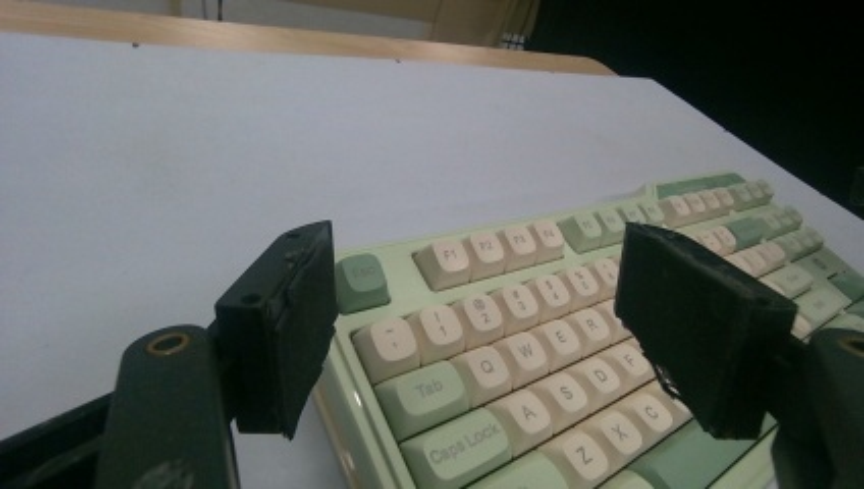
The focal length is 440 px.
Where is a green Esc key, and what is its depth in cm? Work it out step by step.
Location: (361, 280)
Edges: (352, 255), (366, 309)
Apparent span = √((366 − 352)² + (309 − 255)²) = 56 px
Actual span ≈ 1.9 cm
Distance from the camera = focal length × actual span / apparent span = 440 × 1.9 / 56 = 14.9 cm
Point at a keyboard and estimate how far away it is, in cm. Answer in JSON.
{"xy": [488, 390], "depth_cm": 14.5}
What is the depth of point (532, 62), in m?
0.553
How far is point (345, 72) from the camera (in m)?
0.348
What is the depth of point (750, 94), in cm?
71.1
